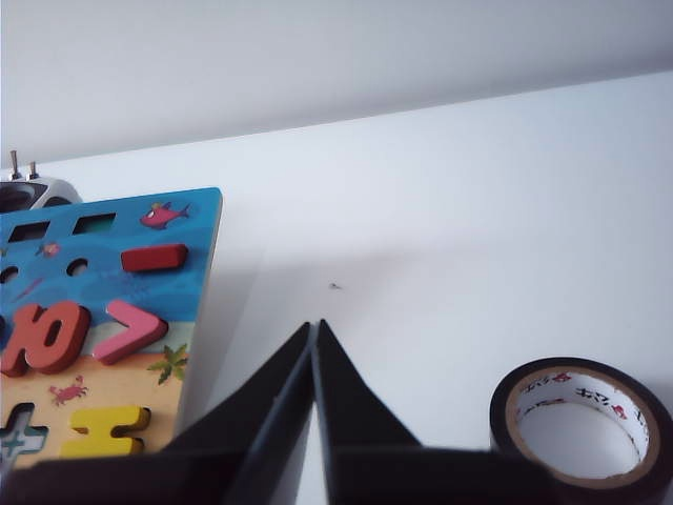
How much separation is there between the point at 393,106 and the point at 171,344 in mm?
406

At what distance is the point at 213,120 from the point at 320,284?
35.4 centimetres

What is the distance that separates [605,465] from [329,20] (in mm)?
466

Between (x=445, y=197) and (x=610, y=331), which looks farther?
(x=445, y=197)

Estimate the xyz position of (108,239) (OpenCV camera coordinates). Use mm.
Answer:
(-139, -7, 285)

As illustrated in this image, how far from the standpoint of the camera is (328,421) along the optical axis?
7.1 centimetres

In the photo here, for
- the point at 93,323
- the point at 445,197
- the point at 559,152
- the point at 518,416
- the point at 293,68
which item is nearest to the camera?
the point at 518,416

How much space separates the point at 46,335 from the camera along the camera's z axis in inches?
9.54

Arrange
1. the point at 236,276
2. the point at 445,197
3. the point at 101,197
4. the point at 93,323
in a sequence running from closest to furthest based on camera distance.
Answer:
the point at 93,323 → the point at 236,276 → the point at 445,197 → the point at 101,197

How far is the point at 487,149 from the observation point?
16.27 inches

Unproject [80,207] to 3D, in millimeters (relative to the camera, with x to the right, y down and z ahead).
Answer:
(-167, -27, 307)

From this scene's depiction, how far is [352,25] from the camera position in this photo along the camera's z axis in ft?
1.648

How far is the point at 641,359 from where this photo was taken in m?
0.219

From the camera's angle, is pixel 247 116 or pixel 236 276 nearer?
pixel 236 276

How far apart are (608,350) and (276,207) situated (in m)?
0.264

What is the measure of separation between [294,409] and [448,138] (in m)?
0.400

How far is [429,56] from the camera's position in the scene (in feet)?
1.690

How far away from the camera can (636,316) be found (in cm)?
23.9

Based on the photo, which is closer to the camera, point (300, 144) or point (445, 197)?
point (445, 197)

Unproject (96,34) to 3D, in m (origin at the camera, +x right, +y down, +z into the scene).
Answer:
(-0.269, -0.236, 0.523)

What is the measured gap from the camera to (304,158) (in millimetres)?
472

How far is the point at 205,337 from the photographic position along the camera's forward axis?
283mm

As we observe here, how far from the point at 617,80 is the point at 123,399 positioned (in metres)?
0.521
